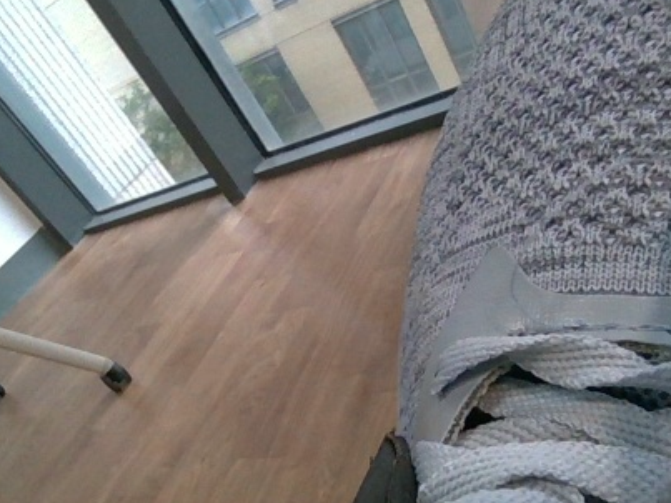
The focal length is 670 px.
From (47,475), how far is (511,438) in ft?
4.338

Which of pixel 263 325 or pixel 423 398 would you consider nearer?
pixel 423 398

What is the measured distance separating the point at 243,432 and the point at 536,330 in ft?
3.166

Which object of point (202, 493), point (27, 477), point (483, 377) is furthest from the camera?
point (27, 477)

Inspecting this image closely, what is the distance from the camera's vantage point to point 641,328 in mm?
80

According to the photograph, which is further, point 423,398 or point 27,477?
point 27,477

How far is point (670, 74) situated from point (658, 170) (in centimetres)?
1.7

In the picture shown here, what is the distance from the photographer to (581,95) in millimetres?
106

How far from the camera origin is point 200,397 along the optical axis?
1141 millimetres

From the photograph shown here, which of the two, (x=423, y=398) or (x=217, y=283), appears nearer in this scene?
(x=423, y=398)

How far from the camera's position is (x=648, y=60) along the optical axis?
0.335 ft

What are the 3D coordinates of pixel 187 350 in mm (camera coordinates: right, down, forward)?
(-291, 196, 1307)

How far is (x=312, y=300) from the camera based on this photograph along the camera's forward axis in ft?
3.952

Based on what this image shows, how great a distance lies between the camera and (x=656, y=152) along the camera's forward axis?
95 millimetres

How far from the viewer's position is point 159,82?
1.568 metres

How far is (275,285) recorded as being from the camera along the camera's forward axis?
132.7 centimetres

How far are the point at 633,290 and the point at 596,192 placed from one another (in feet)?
0.055

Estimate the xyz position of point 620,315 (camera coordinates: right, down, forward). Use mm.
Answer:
(36, 8, 82)

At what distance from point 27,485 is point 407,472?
4.427 ft

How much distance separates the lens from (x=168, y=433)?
1.103m

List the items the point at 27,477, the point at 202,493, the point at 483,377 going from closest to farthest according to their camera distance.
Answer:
the point at 483,377 < the point at 202,493 < the point at 27,477

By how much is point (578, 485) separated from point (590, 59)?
2.77 inches

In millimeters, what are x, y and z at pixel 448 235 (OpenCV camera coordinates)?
(20, -3, 117)
